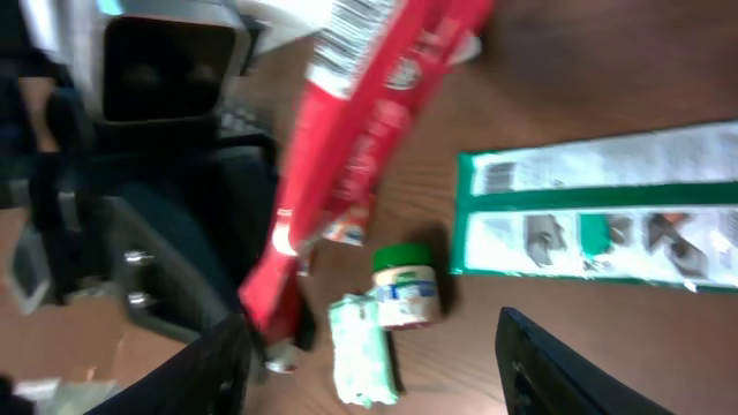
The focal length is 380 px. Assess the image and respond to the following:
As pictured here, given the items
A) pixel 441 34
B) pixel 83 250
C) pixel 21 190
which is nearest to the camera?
pixel 441 34

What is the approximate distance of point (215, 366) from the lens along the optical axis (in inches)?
2.96

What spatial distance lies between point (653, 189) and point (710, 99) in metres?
0.092

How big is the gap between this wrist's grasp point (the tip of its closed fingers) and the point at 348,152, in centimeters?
4.8

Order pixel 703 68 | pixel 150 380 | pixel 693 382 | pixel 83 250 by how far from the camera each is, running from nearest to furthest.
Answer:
pixel 150 380 → pixel 83 250 → pixel 693 382 → pixel 703 68

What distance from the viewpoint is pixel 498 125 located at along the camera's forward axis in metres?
0.429

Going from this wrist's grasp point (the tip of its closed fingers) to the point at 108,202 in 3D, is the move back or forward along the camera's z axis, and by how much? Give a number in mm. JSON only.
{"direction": "forward", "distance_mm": 32}

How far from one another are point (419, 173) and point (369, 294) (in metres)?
0.168

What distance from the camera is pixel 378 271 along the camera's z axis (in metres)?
0.409

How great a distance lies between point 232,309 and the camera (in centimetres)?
11.7

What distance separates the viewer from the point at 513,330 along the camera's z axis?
0.082m

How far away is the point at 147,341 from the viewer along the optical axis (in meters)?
0.850

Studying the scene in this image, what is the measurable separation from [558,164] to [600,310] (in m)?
0.139

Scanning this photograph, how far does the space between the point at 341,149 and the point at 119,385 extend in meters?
1.086

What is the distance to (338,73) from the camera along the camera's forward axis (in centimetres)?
8.6

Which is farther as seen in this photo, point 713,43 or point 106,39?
point 713,43

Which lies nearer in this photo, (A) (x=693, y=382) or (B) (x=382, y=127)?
(B) (x=382, y=127)

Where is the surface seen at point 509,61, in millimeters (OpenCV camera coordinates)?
(170, -171, 440)

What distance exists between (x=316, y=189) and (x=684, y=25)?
41.6 centimetres

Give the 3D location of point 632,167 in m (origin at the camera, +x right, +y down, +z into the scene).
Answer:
(0.232, -0.033, 0.322)

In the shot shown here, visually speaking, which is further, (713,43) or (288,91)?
(288,91)

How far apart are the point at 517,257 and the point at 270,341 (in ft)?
0.996

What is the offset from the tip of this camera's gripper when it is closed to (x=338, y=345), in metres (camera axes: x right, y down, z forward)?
(-0.034, 0.141, 0.377)

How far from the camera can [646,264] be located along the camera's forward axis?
29.7 centimetres

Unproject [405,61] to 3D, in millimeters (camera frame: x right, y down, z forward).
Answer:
(9, -34, 87)

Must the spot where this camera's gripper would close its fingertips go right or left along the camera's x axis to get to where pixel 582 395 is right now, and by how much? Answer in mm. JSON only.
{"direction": "right", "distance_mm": 34}

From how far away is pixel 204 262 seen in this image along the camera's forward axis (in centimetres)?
12.3
